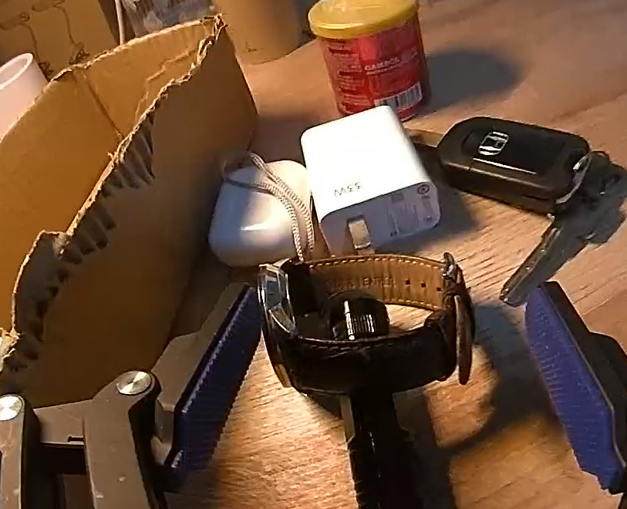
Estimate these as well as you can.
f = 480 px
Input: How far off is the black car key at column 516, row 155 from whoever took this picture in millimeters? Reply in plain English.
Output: About 175 millimetres.
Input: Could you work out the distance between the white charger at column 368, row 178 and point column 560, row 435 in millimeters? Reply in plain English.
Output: Looks like 117 millimetres.
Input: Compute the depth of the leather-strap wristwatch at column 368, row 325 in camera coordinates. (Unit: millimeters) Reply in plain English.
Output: Roughly 151 millimetres.
